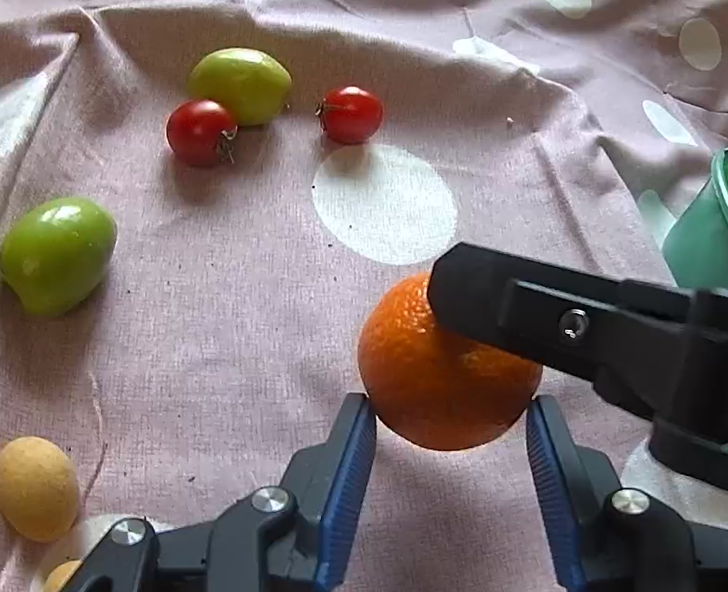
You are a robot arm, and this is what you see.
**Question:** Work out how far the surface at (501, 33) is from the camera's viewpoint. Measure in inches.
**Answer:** 13.6in.

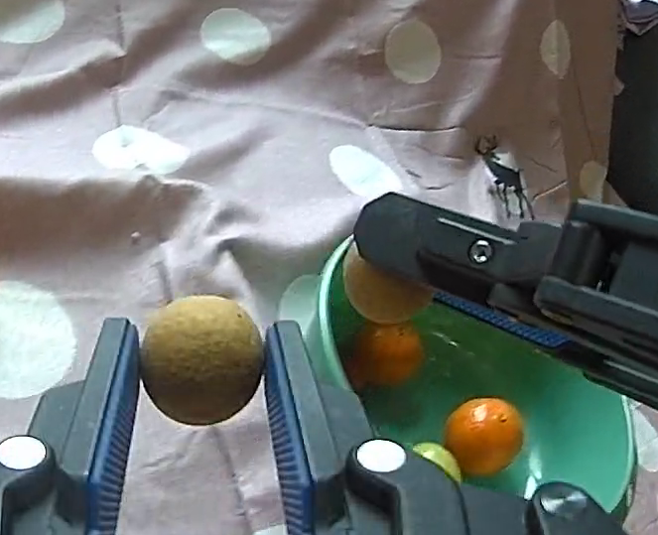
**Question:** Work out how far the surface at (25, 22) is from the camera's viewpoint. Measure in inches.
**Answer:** 16.2in.

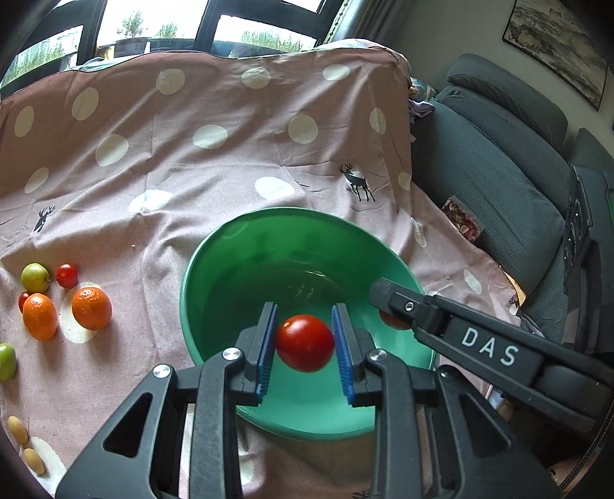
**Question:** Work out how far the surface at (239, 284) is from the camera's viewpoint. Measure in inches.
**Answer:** 8.8in.

